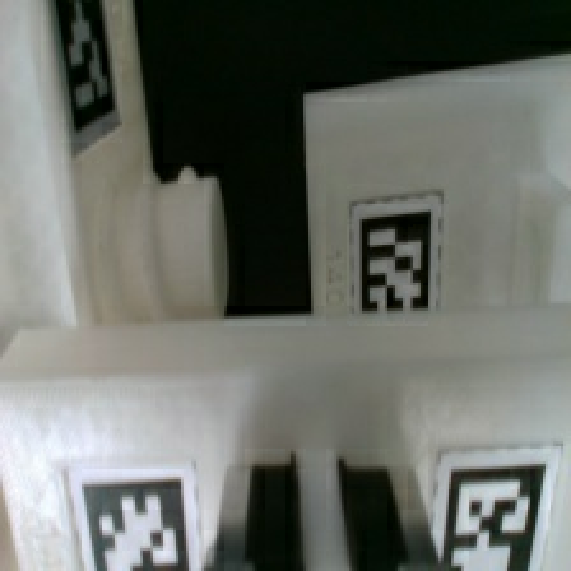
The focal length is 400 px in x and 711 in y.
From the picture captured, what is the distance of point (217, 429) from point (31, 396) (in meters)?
0.032

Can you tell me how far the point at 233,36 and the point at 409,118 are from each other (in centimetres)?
5.1

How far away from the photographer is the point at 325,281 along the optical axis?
0.388 ft

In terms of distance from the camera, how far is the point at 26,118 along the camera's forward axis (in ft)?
0.391

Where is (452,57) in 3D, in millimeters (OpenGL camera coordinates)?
(47, 36, -116)

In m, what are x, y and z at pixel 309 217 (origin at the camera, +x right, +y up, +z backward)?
(0.006, 0.010, -0.115)

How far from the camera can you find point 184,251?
0.089m

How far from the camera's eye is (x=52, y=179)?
0.403 feet

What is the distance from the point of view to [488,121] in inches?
4.30

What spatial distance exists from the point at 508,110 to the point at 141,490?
104 millimetres

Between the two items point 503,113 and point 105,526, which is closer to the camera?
point 105,526

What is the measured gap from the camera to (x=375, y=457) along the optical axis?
7.5 cm

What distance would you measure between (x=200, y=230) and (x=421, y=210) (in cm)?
6.2

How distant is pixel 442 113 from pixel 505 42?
2.4cm

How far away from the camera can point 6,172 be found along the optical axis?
0.123 metres

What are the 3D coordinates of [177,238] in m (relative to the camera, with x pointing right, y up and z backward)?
(-0.025, 0.005, -0.089)

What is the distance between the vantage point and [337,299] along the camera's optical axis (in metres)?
0.119

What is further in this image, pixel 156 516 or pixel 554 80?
pixel 554 80

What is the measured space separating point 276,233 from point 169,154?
0.035 metres

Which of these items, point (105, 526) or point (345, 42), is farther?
point (345, 42)

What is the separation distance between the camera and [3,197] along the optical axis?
0.124 m
